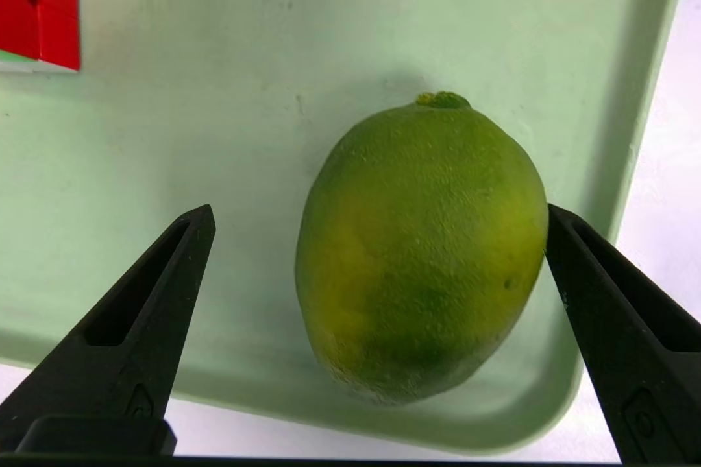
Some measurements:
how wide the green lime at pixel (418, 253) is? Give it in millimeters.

I'd put it at 58 mm.

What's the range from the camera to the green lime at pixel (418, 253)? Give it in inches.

I'd estimate 3.4 in.

